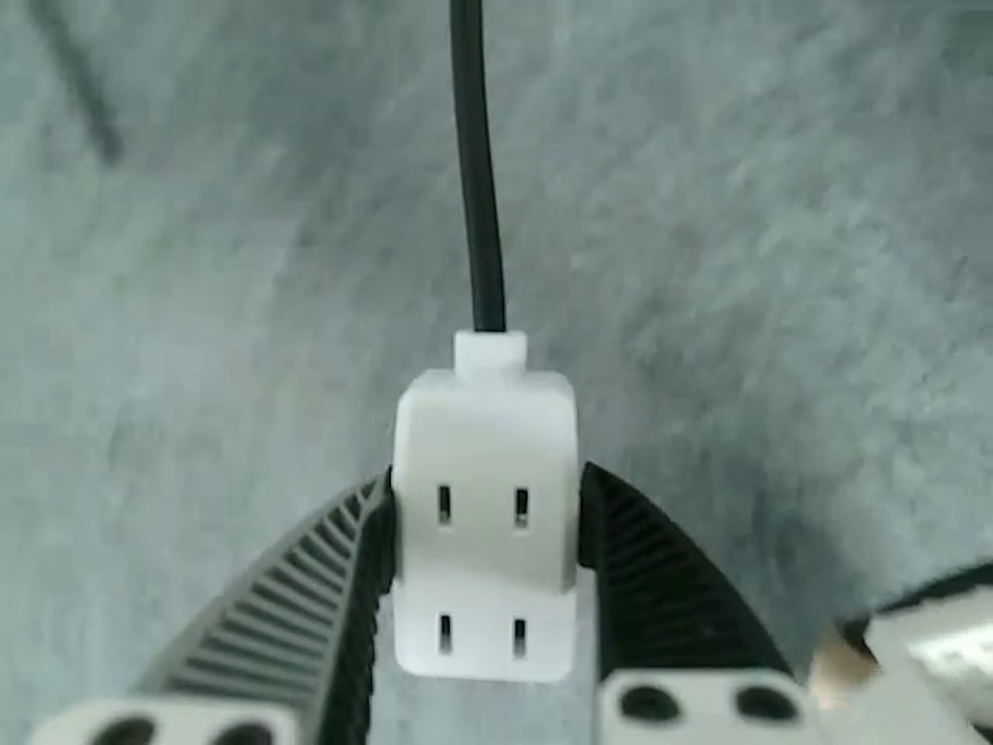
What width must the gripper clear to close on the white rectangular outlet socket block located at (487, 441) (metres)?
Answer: 0.030
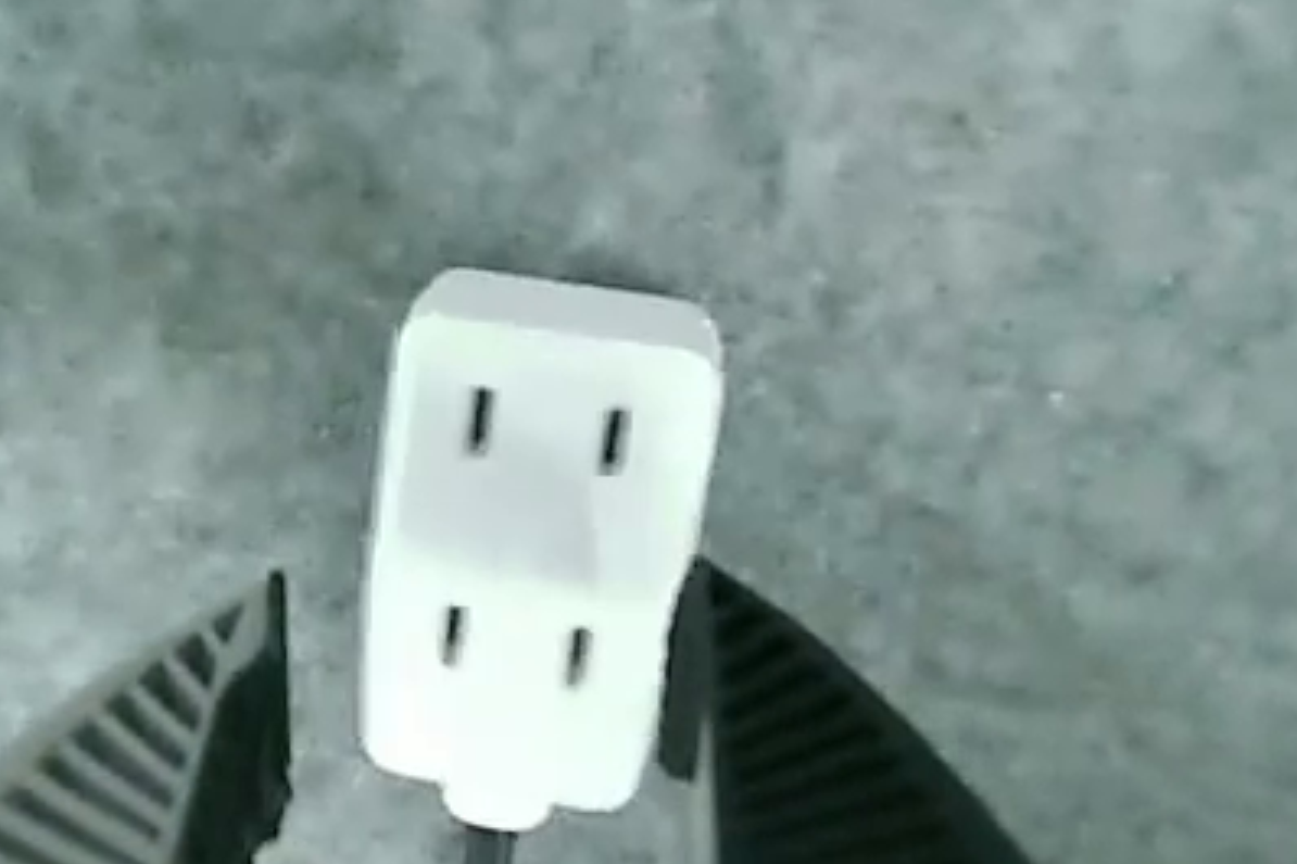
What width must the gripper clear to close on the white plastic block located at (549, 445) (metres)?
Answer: 0.029
